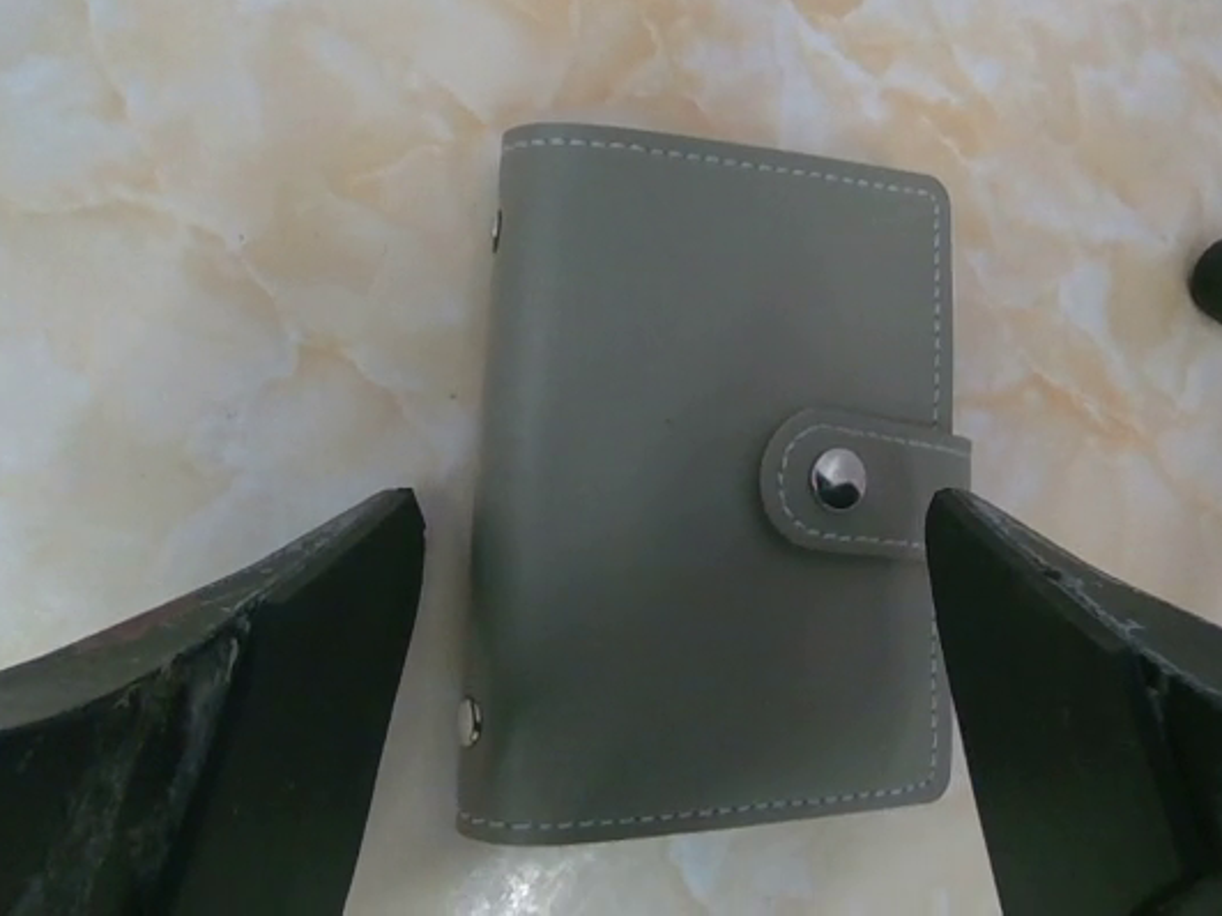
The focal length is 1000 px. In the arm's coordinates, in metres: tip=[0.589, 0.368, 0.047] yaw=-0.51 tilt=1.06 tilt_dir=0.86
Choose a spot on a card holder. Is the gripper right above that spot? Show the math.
Card holder: at (721, 449)
Going straight down, the gripper lands at: (671, 507)
Gap right in the picture ≈ 0.008 m
Gap up in the picture ≈ 0.009 m
Picture right, in the arm's axes = (cos(yaw), sin(yaw)) = (cos(-0.51), sin(-0.51)) = (0.873, -0.488)
Picture up, in the arm's axes = (-sin(yaw), cos(yaw)) = (0.488, 0.873)
Move = gap right × picture right + gap up × picture up = 0.008 × (0.873, -0.488) + 0.009 × (0.488, 0.873) = (0.011, 0.004) m
Target = tip + move = (0.589, 0.368) + (0.011, 0.004) = (0.600, 0.372) m
Length of the move = √(0.011² + 0.004²) = 0.012 m
Lined up (within 0.02 m)? 0.012 < 0.02, so yes
